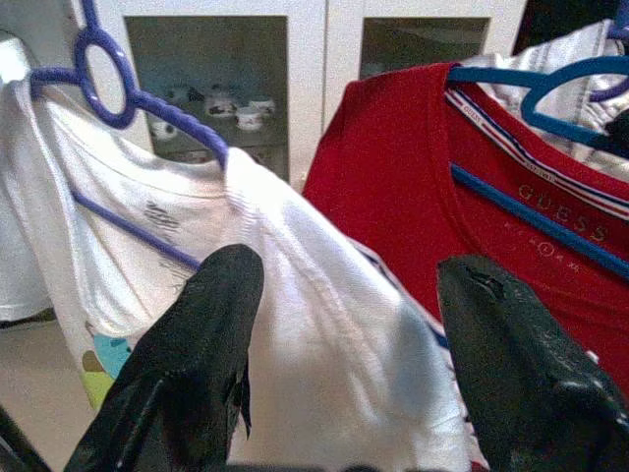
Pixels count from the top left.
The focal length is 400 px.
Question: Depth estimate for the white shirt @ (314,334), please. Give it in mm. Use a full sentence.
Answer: Seen from the camera, the white shirt @ (314,334) lies at a depth of 160 mm.

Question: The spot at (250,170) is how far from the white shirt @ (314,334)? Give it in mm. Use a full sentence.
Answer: The 3D distance between the white shirt @ (314,334) and the spot at (250,170) comes to 71 mm.

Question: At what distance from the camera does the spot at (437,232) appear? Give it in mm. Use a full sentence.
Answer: The spot at (437,232) is at a depth of 272 mm.

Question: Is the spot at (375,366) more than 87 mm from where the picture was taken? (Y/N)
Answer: Y.

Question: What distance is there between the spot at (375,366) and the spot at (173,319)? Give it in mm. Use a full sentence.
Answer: The 3D distance between the spot at (375,366) and the spot at (173,319) comes to 93 mm.

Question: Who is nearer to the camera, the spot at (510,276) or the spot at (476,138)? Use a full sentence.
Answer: Of the spot at (476,138) and the spot at (510,276), the one nearer the lens is the spot at (510,276).

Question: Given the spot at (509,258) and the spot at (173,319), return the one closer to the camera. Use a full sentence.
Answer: The spot at (509,258) and the spot at (173,319) differ in depth, and the closer of them is the spot at (173,319).

